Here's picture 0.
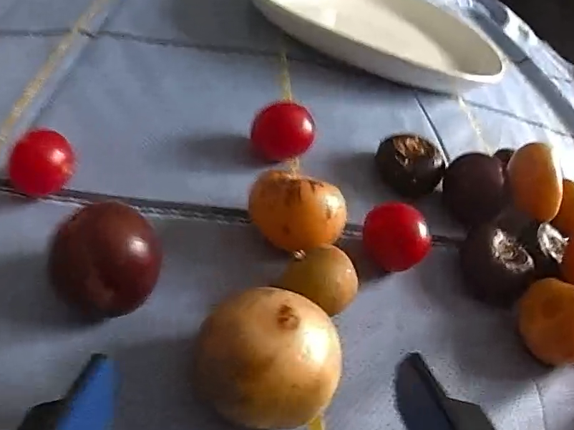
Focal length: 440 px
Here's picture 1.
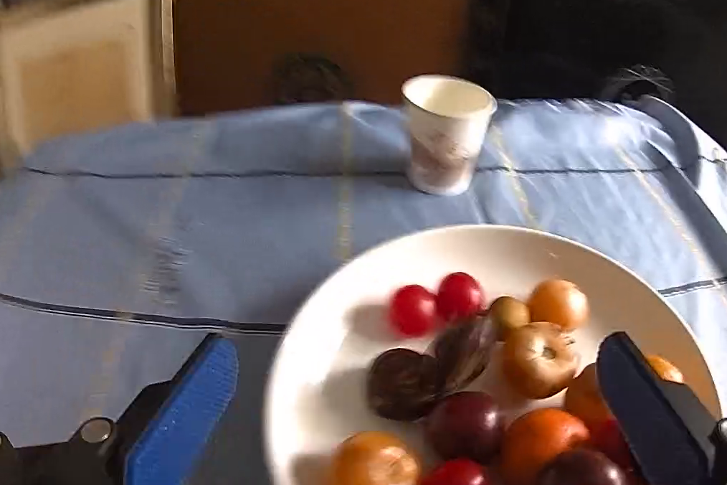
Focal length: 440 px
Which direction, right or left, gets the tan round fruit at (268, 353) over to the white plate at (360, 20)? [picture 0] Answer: right
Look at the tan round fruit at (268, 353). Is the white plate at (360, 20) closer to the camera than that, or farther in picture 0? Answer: farther
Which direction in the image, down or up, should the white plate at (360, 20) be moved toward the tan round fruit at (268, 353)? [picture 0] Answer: down
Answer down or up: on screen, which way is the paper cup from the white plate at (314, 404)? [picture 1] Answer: up
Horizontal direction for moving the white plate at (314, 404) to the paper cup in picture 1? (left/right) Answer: right
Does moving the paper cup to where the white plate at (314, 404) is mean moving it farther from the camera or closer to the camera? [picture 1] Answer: closer
